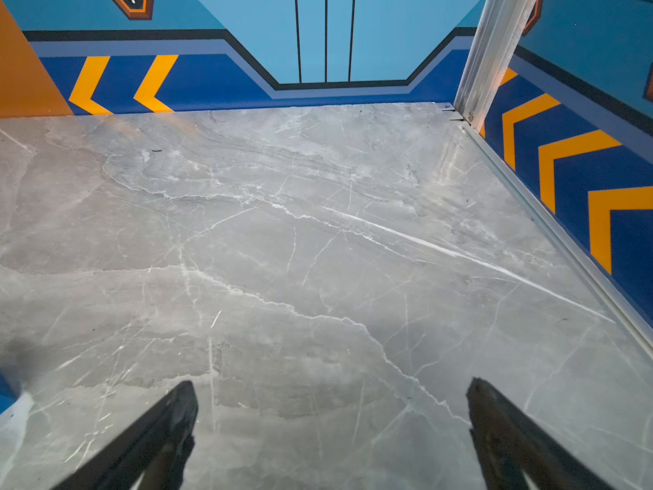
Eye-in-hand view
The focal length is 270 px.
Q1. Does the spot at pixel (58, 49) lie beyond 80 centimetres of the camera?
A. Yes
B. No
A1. B

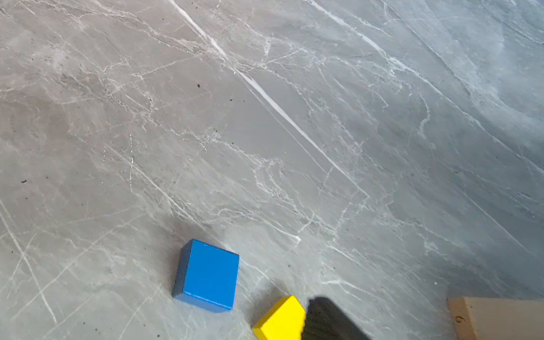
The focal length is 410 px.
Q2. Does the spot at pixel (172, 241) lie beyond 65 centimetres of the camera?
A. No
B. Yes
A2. A

